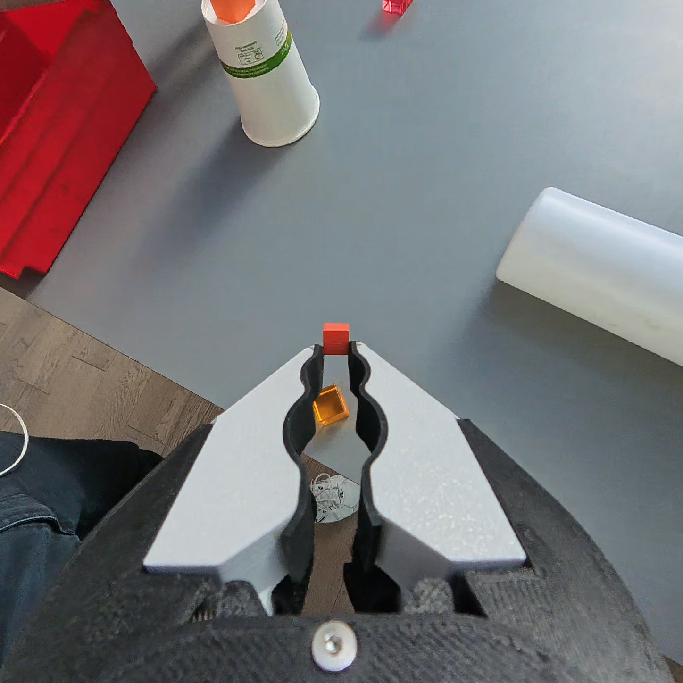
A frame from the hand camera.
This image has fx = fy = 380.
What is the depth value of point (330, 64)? about 45.5 centimeters
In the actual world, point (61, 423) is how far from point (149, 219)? about 116.7 centimeters
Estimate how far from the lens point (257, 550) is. about 6.3 centimeters
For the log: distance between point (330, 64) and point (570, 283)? about 36.3 centimeters
